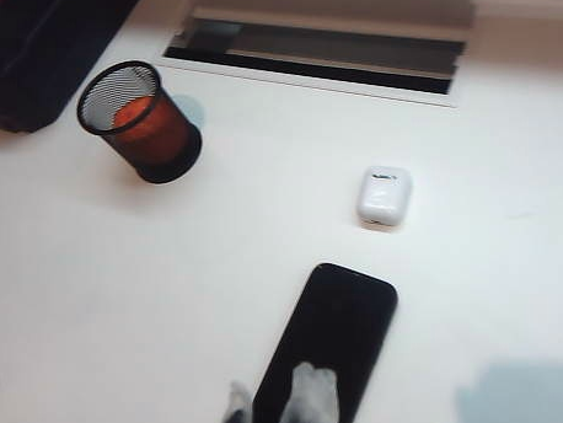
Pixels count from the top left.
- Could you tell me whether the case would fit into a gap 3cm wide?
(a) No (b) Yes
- a
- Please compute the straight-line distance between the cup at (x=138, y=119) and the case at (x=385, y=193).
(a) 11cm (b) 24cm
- b
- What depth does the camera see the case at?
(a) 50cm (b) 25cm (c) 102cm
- a
